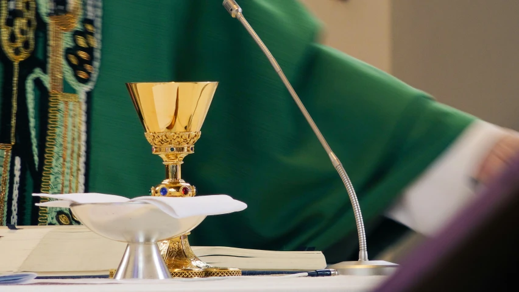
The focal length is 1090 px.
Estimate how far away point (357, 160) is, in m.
1.729
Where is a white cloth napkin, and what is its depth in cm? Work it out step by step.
Location: (160, 202)
Edge pixels: (32, 194), (246, 207)
Apparent span = sqrt((246 - 32)**2 + (207 - 194)**2) = 214 px
Real span ~ 23.2 cm
Distance from the camera = focal length * real span / apparent span = 1090 * 23.2 / 214 = 118.2 cm
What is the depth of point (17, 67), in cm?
183.8
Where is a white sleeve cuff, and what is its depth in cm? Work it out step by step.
Location: (446, 181)
Edge pixels: (409, 227), (494, 125)
Apparent span = sqrt((494 - 409)**2 + (227 - 125)**2) = 133 px
Real span ~ 19.5 cm
Distance from the camera = focal length * real span / apparent span = 1090 * 19.5 / 133 = 159.8 cm
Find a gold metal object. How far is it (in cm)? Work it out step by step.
Location: (172, 146)
Edge pixels: (166, 83), (190, 277)
Apparent span = sqrt((190 - 166)**2 + (277 - 83)**2) = 195 px
Real span ~ 24.2 cm
Distance from the camera = focal length * real span / apparent span = 1090 * 24.2 / 195 = 135.3 cm
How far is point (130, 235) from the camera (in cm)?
118.2
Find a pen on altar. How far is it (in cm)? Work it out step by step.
Location: (314, 274)
Edge pixels: (281, 276), (338, 273)
Apparent span = sqrt((338 - 281)**2 + (276 - 273)**2) = 57 px
Real span ~ 6.6 cm
Distance from the camera = focal length * real span / apparent span = 1090 * 6.6 / 57 = 126.2 cm
